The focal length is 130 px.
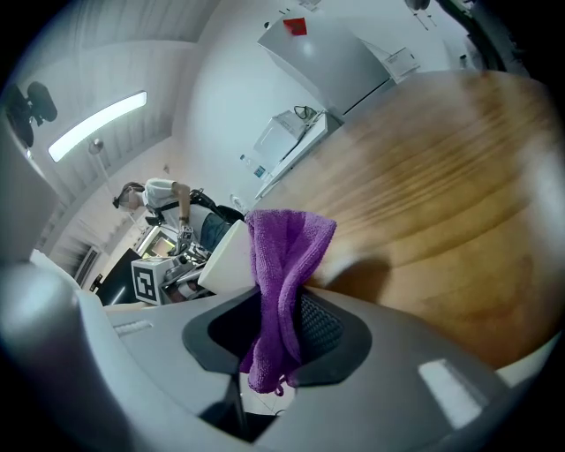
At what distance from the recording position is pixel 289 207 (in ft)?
1.064

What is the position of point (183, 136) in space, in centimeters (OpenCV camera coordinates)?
(-180.1, -158.8, 184.0)

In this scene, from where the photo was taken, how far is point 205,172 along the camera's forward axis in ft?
7.605

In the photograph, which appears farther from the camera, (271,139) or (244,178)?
(244,178)

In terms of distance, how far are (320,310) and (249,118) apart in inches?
80.67

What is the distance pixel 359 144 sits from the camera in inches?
8.94

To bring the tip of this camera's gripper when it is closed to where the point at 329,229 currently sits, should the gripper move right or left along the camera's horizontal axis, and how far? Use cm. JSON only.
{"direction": "right", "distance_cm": 4.6}

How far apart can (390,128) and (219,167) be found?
8.275ft

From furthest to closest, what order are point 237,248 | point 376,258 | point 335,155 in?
1. point 335,155
2. point 237,248
3. point 376,258

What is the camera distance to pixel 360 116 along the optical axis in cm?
31.7

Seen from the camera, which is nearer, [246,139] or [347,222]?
[347,222]

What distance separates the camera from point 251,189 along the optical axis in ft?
7.584

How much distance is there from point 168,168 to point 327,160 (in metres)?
3.833

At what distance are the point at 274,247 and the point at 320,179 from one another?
225 millimetres

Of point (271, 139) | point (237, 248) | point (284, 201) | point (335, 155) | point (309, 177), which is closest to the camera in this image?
point (237, 248)

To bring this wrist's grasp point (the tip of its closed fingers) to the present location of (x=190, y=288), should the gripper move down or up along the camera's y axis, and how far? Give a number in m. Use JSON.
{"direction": "down", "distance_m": 0.050}

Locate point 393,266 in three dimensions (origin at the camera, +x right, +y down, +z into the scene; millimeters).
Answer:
(84, 32, 81)

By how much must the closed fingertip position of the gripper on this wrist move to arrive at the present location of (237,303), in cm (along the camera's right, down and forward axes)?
(-2.0, -0.4, -3.3)

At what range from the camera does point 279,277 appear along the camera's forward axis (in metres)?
0.098

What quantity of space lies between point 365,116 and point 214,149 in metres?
2.330

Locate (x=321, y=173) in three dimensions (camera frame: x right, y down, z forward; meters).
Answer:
(0.092, -0.116, 0.291)

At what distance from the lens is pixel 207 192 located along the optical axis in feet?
8.904

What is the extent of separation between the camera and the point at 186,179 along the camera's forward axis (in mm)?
2621

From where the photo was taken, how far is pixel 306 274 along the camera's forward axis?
0.097 meters

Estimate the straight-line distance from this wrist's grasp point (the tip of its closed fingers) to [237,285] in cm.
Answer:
5.5

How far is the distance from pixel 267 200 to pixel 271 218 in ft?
1.645
